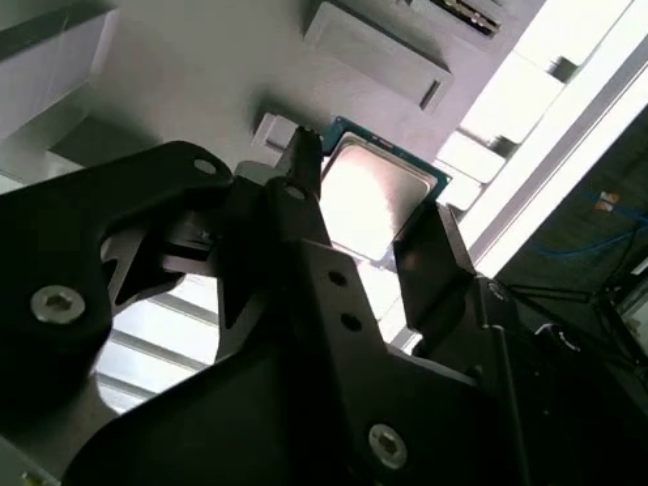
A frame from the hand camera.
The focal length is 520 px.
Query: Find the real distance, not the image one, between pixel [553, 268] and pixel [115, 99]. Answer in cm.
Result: About 129 cm apart.
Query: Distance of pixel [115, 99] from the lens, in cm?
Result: 21 cm or so.
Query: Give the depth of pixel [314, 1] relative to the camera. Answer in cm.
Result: About 19 cm from the camera.
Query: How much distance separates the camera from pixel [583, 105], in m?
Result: 0.22 m.
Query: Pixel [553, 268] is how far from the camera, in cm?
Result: Approximately 131 cm.
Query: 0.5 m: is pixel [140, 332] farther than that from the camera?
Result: no
